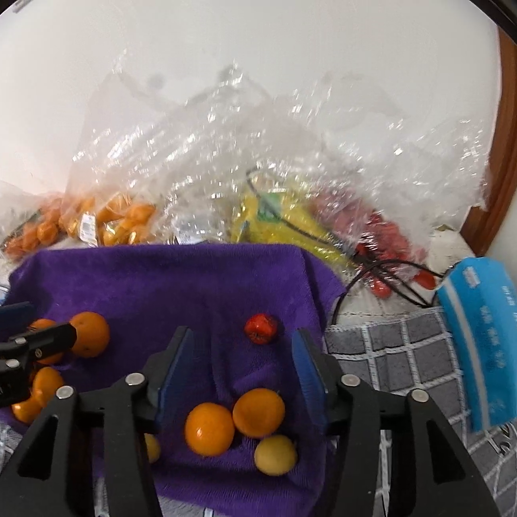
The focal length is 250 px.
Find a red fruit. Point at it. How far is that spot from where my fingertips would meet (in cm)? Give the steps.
Where the fingertips would meet: pixel (244, 338), depth ≈ 12.9 cm
Red fruit: pixel (261, 329), depth ≈ 18.6 cm
Ahead = object depth − fingertip depth = 18.6 − 12.9 = 5.7 cm
Right of the fingertips ≈ 1.3 cm
Down from the fingertips ≈ 0.9 cm
Straight-line distance = √(ahead² + right² + down²) = √(5.7² + 1.3² + 0.9²) = 5.9 cm
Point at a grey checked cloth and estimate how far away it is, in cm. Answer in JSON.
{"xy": [400, 354], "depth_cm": 17.2}
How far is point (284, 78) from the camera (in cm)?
22.7
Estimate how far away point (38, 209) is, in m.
0.293
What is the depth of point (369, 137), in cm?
23.6
